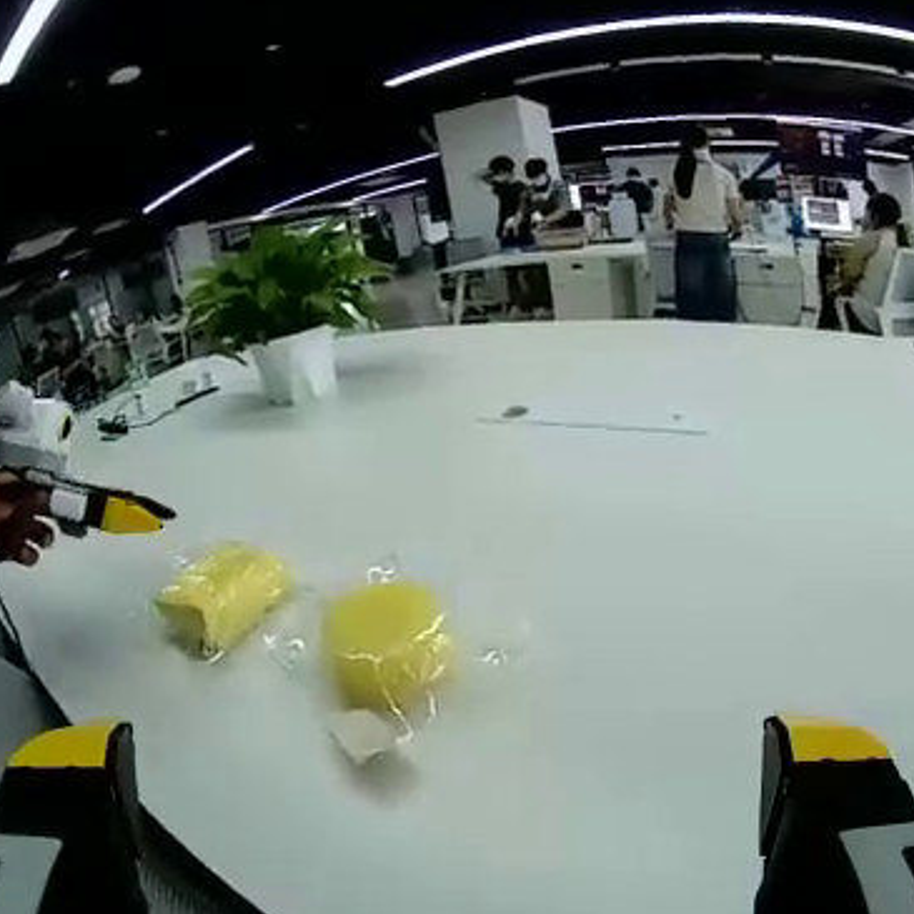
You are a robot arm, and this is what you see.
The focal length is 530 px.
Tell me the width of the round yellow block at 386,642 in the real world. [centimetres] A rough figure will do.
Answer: The round yellow block at 386,642 has a width of 7 cm.
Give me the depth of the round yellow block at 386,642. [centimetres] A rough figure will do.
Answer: In this image, the depth of the round yellow block at 386,642 is roughly 29 cm.
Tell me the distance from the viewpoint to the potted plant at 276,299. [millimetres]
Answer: The potted plant at 276,299 sits 781 mm from the camera.
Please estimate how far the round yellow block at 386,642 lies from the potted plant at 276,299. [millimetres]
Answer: distance from the round yellow block at 386,642 to the potted plant at 276,299 is roughly 681 mm
